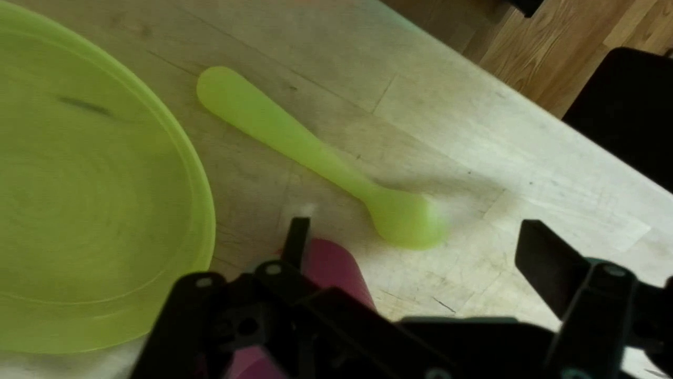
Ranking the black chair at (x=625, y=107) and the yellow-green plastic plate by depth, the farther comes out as the black chair.
